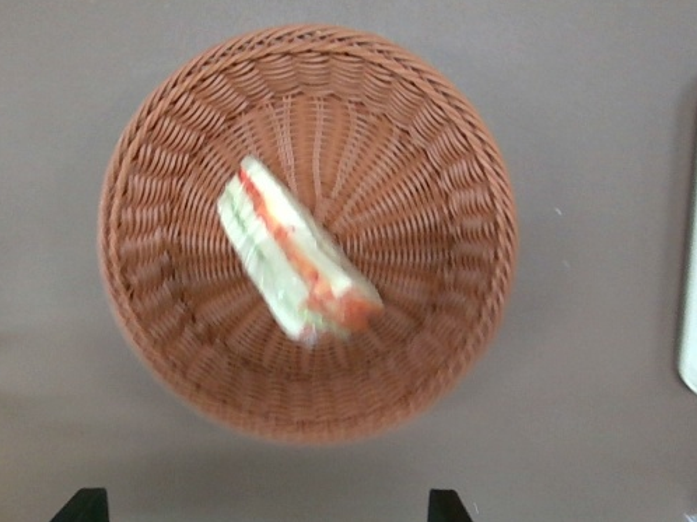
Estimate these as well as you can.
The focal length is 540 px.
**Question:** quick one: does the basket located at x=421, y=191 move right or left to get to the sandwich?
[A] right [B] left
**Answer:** B

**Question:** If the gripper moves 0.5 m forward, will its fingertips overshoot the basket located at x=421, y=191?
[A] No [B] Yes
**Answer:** B

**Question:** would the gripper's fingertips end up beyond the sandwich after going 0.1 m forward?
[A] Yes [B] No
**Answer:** B

